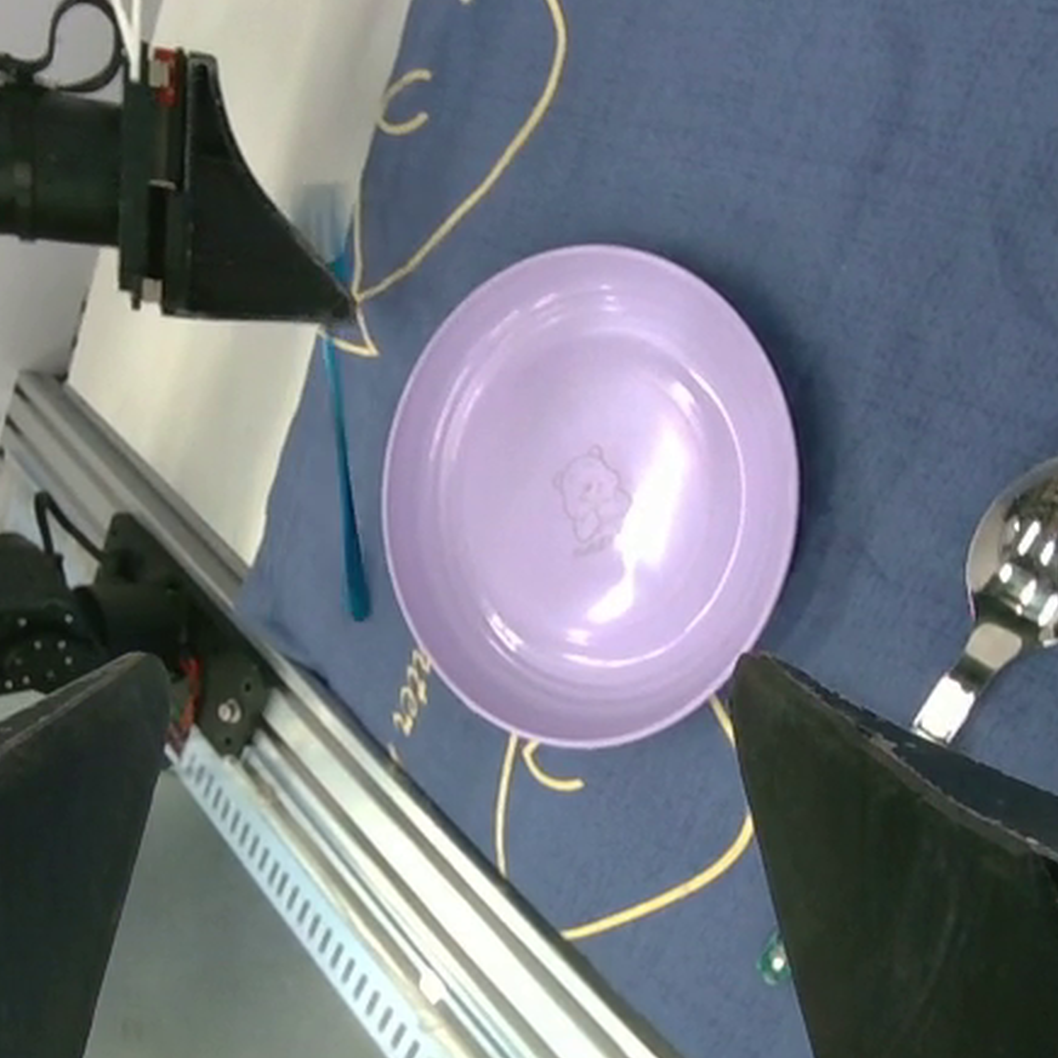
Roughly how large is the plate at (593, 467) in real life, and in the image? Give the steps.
Physical size ≈ 19.6 cm
Edge pixels: (590, 246), (590, 746)
Apparent size = 746 − 246 = 500 px
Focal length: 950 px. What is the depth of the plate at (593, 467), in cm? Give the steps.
Distance from the camera = focal length × physical size ÷ apparent size = 950 × 19.6 ÷ 500 = 37.2 cm
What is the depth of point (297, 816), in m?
0.538
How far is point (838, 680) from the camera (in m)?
0.331
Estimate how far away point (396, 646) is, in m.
0.482
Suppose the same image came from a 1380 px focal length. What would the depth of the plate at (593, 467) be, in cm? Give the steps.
Distance from the camera = focal length × physical size ÷ apparent size = 1380 × 19.6 ÷ 500 = 54.1 cm
